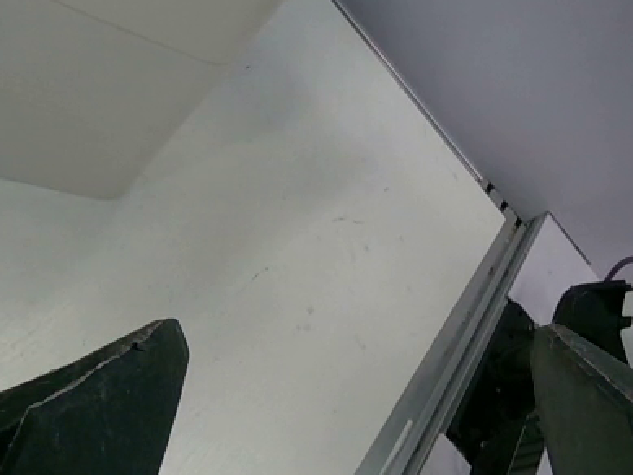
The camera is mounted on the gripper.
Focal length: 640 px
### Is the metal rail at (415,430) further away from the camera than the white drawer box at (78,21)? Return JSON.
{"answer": true}

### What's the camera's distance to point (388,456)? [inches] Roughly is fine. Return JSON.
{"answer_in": 19}

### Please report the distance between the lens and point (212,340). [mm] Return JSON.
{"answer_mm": 447}

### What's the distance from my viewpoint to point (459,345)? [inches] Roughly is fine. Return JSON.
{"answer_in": 24}

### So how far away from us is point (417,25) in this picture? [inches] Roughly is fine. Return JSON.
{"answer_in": 30}

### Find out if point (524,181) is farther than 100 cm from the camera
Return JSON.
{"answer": false}

